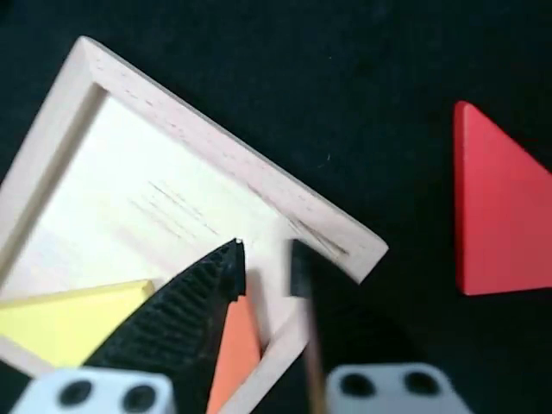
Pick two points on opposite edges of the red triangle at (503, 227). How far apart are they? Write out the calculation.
True size ≈ 5.9 cm
Edge pixels: (503, 132), (503, 291)
Size in pixels = 291 − 132 = 159 px
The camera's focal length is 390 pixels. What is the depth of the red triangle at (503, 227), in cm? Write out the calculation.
Distance = focal length × true size / size in pixels = 390 × 5.9 / 159 = 14.5 cm
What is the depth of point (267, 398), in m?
0.16
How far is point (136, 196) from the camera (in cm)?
14.1
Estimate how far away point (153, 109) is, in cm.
13.3
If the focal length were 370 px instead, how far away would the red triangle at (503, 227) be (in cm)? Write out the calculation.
Distance = focal length × true size / size in pixels = 370 × 5.9 / 159 = 13.7 cm
